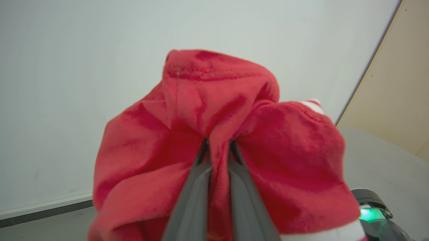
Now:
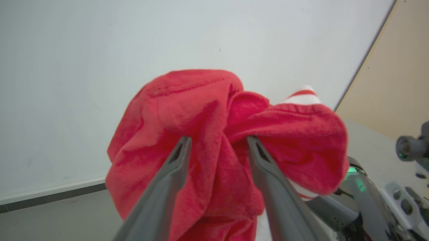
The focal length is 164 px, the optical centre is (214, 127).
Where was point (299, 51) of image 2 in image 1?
[302, 62]
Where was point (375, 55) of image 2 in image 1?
[377, 64]
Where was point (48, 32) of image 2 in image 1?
[59, 48]
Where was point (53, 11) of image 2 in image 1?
[64, 29]
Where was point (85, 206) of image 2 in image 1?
[90, 219]
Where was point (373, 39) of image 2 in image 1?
[375, 48]
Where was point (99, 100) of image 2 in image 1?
[107, 114]
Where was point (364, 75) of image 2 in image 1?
[367, 83]
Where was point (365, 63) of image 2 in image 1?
[368, 72]
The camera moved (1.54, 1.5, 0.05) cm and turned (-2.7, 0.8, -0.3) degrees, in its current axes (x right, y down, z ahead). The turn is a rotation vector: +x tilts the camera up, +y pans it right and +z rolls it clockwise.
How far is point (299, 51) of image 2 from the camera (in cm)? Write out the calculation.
In image 1: (302, 62)
Lens distortion: small
With the camera's turn undone = (302, 62) rotated by (2.7, -0.8, 0.3) degrees = (301, 54)
Disparity in y = 54 - 51 = 3 px, too small to triangulate
Estimated depth ≈ 86.8 cm
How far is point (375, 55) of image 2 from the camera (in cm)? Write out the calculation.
In image 1: (377, 64)
Lens distortion: too large to triangulate
Estimated depth ≈ 119.3 cm
